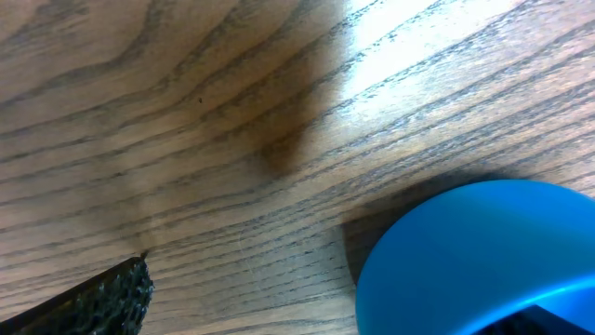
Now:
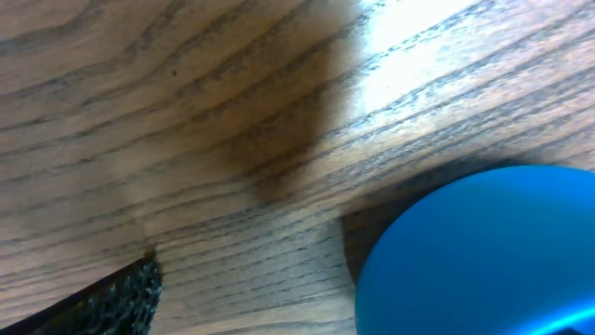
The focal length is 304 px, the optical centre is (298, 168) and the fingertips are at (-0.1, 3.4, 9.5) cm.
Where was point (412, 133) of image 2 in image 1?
[405, 151]
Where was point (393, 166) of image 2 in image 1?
[389, 179]
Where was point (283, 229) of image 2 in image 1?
[291, 234]
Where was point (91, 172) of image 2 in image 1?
[123, 184]
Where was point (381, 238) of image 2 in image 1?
[379, 242]
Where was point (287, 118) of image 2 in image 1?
[296, 138]
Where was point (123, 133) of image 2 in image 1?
[153, 151]
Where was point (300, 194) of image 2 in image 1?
[307, 203]
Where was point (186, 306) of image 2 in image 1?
[203, 305]
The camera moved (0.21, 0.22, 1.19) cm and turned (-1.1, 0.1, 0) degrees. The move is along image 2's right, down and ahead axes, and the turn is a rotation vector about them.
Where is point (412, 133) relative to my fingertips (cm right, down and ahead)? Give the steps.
Same point in image 1: (405, 151)
Lens distortion: small
Without the rotation = (405, 151) rotated by (1.1, -0.1, 0) degrees = (405, 145)
Disparity in y = 145 − 133 = 12 px
Pixels from centre = 145 − 168 = -23 px
Depth = (focal length × move down − pixels from centre × move ahead) ÷ disparity = (304 × 0.22 − (-23) × 1.19) ÷ 12 = (66.88 − (-27.37)) ÷ 12 = 94.25 ÷ 12 = 7.9 cm
Right of the camera = (x − centre x) × depth ÷ focal length = (412 − 298) × 7.9 ÷ 304 = 3.0 cm
Down from the camera = (y − centre y) × depth ÷ focal length = (133 − 168) × 7.9 ÷ 304 = -0.9 cm
Offset = (right, down, depth) − fingertips = (3.0, -0.9, 7.9) − (-0.1, 3.4, 9.5) = (3.1, -4.3, -1.6) cm
Would closing now pinch that exact spot? no
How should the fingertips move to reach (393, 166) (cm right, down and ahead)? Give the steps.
Same point in image 1: (389, 179)
Lens distortion: small
Without the rotation = (389, 179) rotated by (1.1, -0.1, 0) degrees = (388, 173)
Disparity in y = 173 − 166 = 7 px, too small to triangulate
Estimated depth ≈ 8.3 cm
Right of the camera = (x − centre x) × depth ÷ focal length = (393 − 298) × 8.3 ÷ 304 = 2.6 cm
Down from the camera = (y − centre y) × depth ÷ focal length = (166 − 168) × 8.3 ÷ 304 = -0.1 cm
Offset = (right, down, depth) − fingertips = (2.6, -0.1, 8.3) − (-0.1, 3.4, 9.5) = (2.7, -3.5, -1.2) cm
Would closing now pinch that exact spot? no
